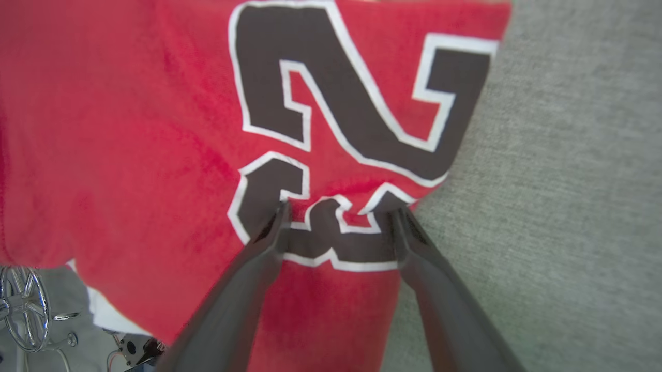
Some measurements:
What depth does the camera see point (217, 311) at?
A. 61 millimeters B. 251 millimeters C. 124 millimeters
A
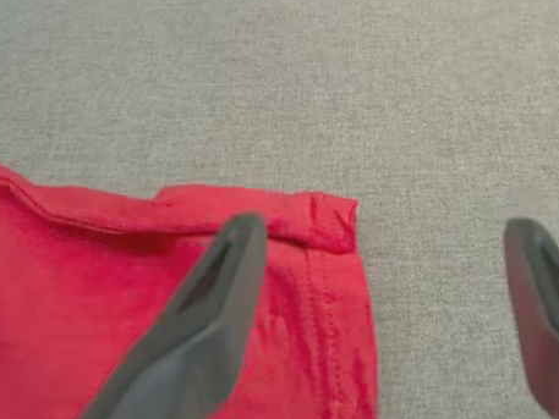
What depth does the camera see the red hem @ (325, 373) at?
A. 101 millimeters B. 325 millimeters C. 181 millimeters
C
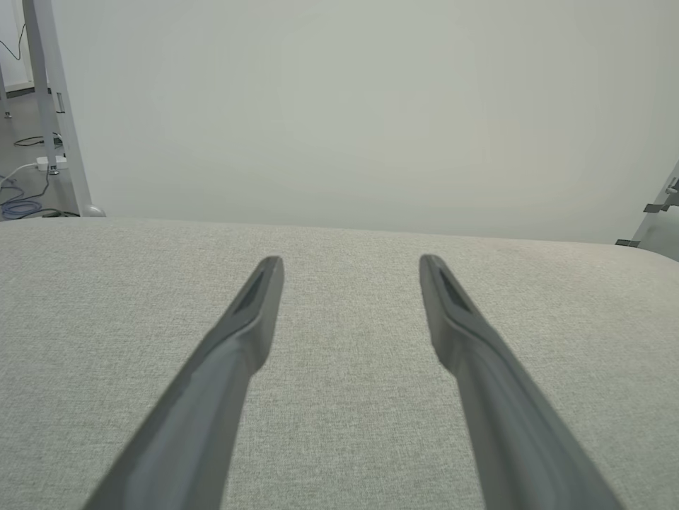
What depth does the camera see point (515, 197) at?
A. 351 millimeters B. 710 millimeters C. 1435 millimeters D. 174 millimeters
B
